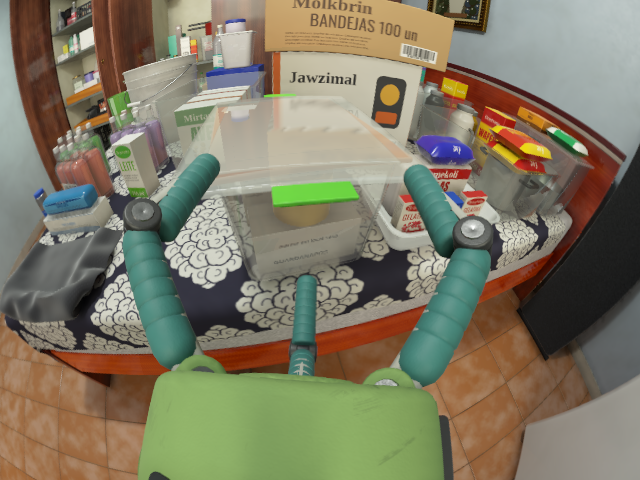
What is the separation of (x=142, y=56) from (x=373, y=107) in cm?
197.4

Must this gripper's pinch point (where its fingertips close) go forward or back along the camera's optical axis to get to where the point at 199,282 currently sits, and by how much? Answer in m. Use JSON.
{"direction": "forward", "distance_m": 0.248}

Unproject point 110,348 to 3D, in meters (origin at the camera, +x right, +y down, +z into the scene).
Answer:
(-0.457, 0.237, 0.363)

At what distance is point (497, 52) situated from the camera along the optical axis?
2.930 feet

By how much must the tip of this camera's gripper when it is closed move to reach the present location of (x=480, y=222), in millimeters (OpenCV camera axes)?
(56, 8, -63)

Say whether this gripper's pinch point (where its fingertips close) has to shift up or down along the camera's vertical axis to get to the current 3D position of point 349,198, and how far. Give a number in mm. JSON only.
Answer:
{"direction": "up", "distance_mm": 20}

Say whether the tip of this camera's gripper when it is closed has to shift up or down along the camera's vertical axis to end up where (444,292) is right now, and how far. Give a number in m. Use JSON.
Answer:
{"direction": "down", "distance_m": 0.028}

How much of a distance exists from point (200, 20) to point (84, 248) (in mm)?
2603

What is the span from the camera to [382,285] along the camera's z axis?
1.372 ft

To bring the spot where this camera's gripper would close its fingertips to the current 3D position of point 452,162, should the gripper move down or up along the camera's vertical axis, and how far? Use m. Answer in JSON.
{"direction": "up", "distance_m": 0.146}

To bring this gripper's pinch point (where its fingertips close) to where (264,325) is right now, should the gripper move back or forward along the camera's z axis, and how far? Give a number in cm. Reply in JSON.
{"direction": "forward", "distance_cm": 28.6}

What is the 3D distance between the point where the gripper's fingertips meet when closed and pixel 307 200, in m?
0.064

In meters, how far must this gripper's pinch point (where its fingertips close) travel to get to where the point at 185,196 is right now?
0.066

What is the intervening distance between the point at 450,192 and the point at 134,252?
1.734 ft

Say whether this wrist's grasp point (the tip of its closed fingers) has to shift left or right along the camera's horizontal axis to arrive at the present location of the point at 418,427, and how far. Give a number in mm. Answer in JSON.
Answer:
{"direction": "right", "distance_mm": 24}

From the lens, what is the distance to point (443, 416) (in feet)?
0.235

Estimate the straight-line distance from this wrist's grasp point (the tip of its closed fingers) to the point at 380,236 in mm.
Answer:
374

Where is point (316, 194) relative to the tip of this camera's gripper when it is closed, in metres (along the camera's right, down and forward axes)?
(0.003, -0.023, 0.067)

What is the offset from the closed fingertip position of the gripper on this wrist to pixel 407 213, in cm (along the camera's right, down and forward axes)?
(16.5, -3.5, 30.0)

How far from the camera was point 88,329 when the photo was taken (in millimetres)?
305
